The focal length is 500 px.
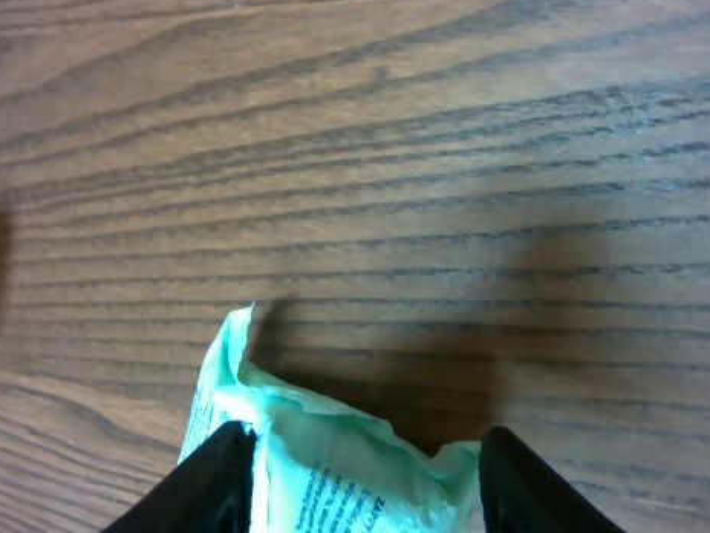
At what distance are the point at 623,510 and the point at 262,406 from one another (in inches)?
3.43

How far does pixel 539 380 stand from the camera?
0.388ft

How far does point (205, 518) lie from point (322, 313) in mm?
75

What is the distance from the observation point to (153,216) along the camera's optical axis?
15.9 centimetres

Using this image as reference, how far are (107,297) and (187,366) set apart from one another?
3.8 cm

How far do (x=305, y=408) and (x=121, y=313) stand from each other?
87mm

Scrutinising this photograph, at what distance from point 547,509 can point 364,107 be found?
10.4cm

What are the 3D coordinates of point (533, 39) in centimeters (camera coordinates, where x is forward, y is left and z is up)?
(11.7, -4.3, 5.5)

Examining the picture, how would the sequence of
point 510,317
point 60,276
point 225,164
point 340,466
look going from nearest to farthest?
point 340,466, point 510,317, point 225,164, point 60,276

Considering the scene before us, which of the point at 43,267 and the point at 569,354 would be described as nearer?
the point at 569,354

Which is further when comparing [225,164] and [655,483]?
[225,164]

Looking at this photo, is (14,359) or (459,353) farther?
(14,359)

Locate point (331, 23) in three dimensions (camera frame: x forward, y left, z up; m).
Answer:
(0.136, 0.006, 0.066)

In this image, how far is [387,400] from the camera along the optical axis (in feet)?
0.43

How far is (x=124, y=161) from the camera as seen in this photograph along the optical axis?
6.41 inches

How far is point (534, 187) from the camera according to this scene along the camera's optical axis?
117 mm

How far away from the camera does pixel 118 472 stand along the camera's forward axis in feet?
0.55

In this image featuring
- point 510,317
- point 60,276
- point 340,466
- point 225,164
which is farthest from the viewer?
point 60,276

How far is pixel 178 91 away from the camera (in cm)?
15.5

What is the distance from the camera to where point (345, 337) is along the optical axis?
136mm

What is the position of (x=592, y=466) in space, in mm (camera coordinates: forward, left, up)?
(114, -57, -47)

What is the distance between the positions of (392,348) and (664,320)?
65mm

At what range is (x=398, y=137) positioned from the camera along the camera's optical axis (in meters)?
0.13
